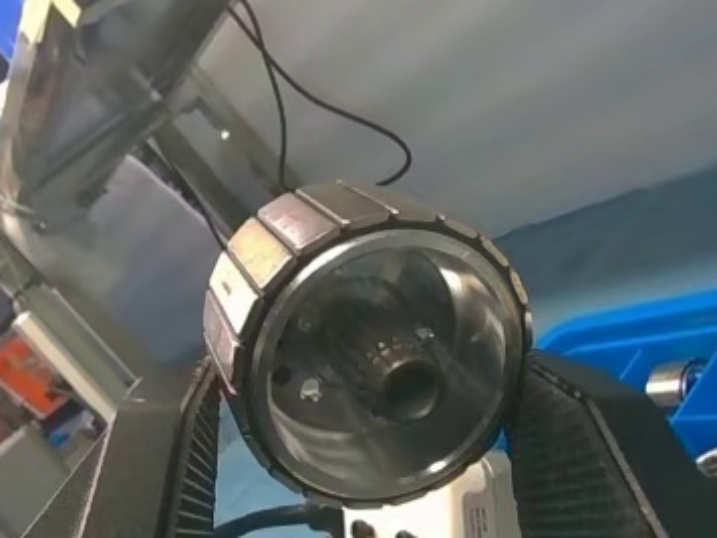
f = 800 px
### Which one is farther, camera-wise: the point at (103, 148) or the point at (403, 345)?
the point at (103, 148)

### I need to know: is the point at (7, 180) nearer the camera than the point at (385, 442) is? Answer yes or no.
no

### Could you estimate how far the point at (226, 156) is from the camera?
about 108.0 centimetres

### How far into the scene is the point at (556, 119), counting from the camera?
about 76.3 centimetres

